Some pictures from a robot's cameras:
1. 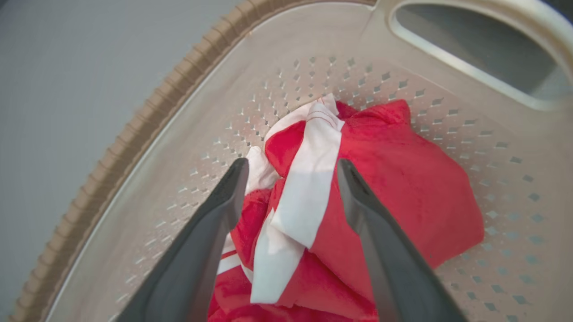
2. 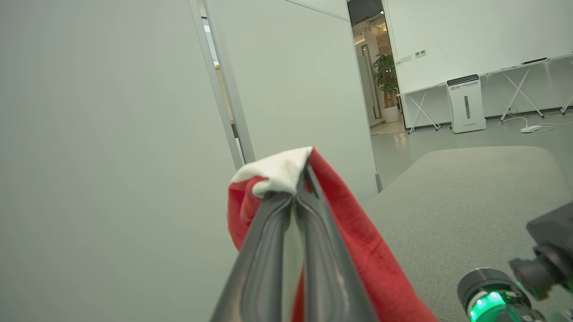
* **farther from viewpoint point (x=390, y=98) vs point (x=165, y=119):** point (x=390, y=98)
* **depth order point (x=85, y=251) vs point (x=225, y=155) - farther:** point (x=225, y=155)
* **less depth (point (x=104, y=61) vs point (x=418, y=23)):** point (x=104, y=61)
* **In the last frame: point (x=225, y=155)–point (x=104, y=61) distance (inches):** 15.2
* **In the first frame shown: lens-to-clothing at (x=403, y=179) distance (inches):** 5.7
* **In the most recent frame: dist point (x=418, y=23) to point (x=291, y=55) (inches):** 127.7
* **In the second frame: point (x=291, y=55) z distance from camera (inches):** 36.9
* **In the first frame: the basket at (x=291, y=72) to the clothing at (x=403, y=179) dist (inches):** 4.2
